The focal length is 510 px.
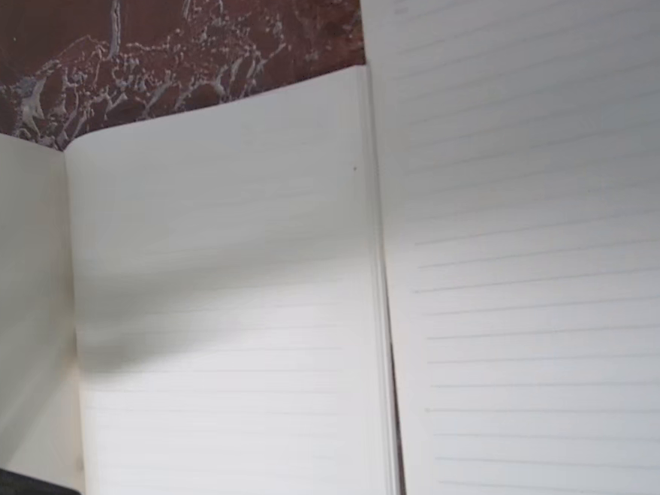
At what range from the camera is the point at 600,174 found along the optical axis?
0.607 ft

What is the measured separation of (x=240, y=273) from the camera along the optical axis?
215 millimetres

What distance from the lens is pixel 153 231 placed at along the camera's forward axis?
0.226m

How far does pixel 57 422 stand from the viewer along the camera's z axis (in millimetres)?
218

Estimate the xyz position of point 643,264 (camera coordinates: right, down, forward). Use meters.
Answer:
(0.090, 0.007, 0.181)

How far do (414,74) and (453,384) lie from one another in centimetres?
10.4

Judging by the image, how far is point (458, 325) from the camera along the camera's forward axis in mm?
193

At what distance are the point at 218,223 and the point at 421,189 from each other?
82 millimetres

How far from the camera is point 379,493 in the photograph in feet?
0.641

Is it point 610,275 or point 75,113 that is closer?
point 610,275

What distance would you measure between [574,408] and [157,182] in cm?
18.0

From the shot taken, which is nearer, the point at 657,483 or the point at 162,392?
the point at 657,483

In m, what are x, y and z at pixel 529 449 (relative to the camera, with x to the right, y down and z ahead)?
(0.064, 0.064, 0.184)

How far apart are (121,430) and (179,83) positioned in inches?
6.14

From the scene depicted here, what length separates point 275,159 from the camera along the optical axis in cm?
21.4

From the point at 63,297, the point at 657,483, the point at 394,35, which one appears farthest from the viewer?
the point at 63,297

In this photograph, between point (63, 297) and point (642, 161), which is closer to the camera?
point (642, 161)

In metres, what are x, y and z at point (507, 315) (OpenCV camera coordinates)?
(0.057, 0.023, 0.189)

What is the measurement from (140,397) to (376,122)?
153mm

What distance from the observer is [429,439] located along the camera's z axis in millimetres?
192

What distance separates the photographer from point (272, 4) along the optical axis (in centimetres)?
21.8

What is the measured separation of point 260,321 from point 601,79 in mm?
135

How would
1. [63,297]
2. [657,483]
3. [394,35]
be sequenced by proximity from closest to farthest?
[657,483] < [394,35] < [63,297]
